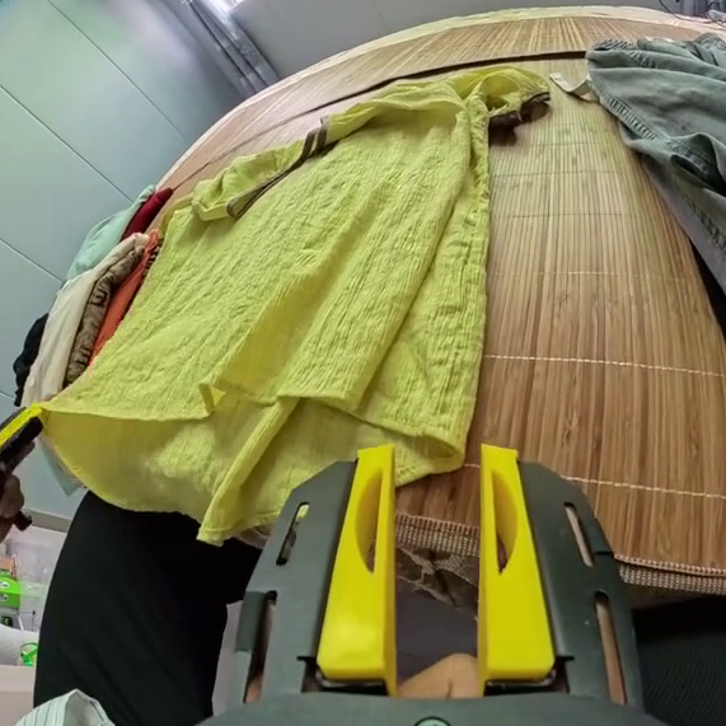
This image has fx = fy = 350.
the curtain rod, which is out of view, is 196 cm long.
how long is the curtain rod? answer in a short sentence the curtain rod is 196 cm long.
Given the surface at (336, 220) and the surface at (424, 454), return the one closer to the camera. surface at (424, 454)
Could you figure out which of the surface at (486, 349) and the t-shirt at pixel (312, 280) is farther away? t-shirt at pixel (312, 280)
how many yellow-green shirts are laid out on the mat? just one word one
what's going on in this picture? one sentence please a yellow-green shirt is spread out on a bamboo mat, with a black and yellow gripper in front and other clothes to either side.
